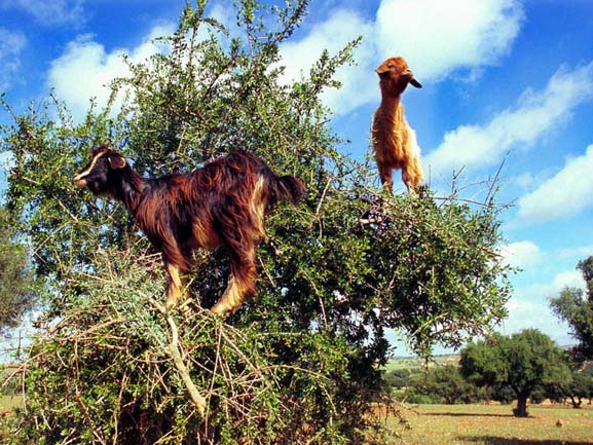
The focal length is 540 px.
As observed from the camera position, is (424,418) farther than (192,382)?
Yes

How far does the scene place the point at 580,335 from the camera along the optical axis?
17.2m

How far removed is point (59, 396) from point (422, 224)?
3523 mm

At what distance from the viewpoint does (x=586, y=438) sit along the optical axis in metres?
20.9

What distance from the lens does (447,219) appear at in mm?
5529

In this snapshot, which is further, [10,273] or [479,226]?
[10,273]

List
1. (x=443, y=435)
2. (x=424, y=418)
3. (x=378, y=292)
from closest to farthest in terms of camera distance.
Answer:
(x=378, y=292), (x=443, y=435), (x=424, y=418)

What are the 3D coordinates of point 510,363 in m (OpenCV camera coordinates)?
(13.90, 9.16, 35.64)

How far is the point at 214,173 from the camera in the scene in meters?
3.95

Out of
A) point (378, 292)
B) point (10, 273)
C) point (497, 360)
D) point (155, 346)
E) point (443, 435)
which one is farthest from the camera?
point (497, 360)

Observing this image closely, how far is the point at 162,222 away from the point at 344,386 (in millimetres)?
2917

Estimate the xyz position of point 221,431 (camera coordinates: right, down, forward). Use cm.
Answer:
(-53, 148, 384)

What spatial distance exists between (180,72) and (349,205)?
100 inches

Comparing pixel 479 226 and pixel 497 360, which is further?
pixel 497 360

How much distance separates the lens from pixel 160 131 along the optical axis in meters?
6.28

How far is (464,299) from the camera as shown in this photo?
17.6 feet

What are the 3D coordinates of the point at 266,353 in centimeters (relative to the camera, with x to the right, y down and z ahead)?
(-26, 115, 479)

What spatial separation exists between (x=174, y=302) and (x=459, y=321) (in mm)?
2989

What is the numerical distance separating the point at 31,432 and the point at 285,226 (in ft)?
9.24

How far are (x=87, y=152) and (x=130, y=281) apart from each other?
2.77 metres

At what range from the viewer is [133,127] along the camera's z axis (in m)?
6.50

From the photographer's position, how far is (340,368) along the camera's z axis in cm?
508

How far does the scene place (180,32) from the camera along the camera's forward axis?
19.9 feet
